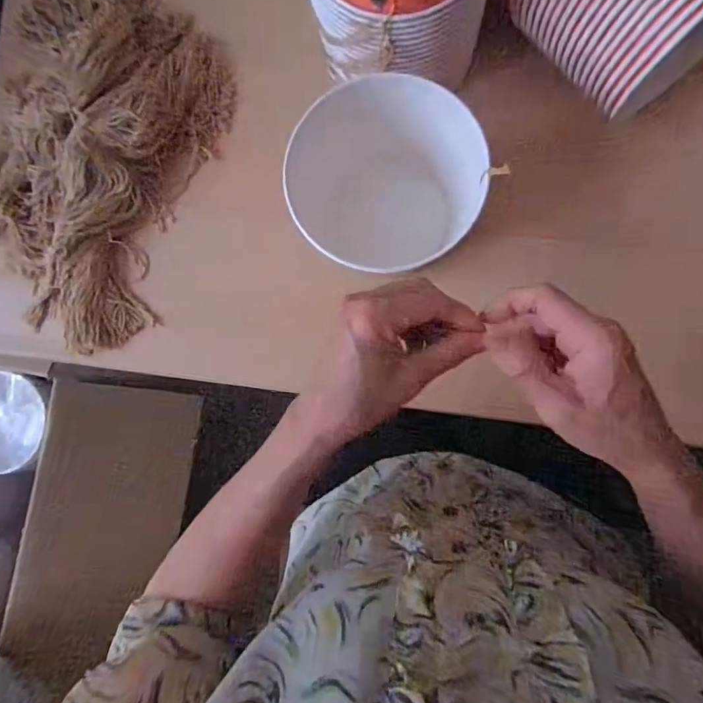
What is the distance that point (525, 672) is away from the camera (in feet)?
0.821

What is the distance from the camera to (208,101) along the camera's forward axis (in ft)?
1.633

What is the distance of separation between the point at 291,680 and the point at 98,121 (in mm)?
511

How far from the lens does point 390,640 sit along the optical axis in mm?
268

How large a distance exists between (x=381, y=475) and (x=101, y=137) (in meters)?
0.457

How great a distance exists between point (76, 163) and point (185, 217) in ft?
0.393

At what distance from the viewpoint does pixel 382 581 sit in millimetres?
303

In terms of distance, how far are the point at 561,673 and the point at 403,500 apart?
0.189 metres

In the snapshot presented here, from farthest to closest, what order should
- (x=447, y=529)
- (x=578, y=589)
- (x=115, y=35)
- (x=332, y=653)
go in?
(x=115, y=35) > (x=447, y=529) > (x=578, y=589) > (x=332, y=653)

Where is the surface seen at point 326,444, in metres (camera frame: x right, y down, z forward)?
(-0.017, 0.059, 0.306)

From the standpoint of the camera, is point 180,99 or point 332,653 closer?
point 332,653

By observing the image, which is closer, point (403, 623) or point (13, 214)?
point (403, 623)

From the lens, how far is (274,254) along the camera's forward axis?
638mm

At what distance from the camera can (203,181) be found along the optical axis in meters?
0.529

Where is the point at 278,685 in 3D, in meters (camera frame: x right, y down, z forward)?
(-0.040, 0.181, 0.267)

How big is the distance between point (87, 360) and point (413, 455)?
379mm

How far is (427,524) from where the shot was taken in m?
0.385

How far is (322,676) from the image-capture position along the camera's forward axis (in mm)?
257

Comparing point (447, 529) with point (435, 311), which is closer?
point (435, 311)

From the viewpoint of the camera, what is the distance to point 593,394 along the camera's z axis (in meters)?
0.284

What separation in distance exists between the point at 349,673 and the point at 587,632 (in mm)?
132

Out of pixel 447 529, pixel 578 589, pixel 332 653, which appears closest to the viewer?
pixel 332 653

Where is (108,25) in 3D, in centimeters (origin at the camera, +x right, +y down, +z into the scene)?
(-26.2, -35.2, 46.7)
